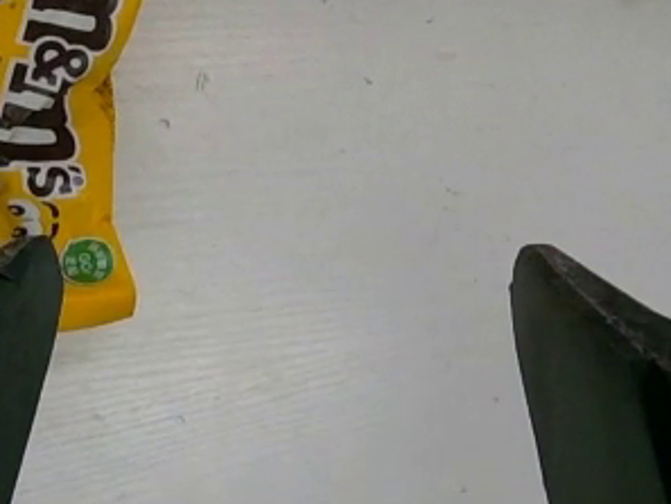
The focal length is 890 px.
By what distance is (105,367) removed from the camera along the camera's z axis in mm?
293

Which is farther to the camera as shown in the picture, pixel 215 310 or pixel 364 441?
pixel 364 441

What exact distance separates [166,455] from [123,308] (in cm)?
6.6

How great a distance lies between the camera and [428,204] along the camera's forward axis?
13.68 inches

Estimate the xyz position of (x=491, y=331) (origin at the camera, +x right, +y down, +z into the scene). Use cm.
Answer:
(6.3, 3.1, 36.5)

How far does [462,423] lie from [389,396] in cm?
3.6

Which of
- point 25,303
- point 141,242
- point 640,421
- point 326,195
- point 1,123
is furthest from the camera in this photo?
point 326,195

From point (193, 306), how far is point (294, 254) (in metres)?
0.042

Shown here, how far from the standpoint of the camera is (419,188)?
34.5 cm

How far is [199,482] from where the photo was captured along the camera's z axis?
311mm

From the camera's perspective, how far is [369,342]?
13.34 inches

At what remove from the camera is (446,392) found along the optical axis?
356mm

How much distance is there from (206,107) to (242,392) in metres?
0.100

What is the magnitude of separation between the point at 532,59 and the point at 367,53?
80mm

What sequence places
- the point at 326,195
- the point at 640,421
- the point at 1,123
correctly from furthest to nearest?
1. the point at 326,195
2. the point at 1,123
3. the point at 640,421

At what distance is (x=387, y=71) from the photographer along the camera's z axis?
0.335 metres

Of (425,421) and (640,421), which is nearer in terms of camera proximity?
(640,421)

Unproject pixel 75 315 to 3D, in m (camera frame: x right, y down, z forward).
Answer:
(-0.075, 0.018, 0.257)

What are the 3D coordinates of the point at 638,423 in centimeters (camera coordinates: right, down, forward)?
(3.1, 1.7, 9.3)

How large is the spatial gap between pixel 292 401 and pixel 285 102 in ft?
0.351

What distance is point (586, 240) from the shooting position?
386 millimetres

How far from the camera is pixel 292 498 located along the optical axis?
0.328 meters

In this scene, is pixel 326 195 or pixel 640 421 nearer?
pixel 640 421
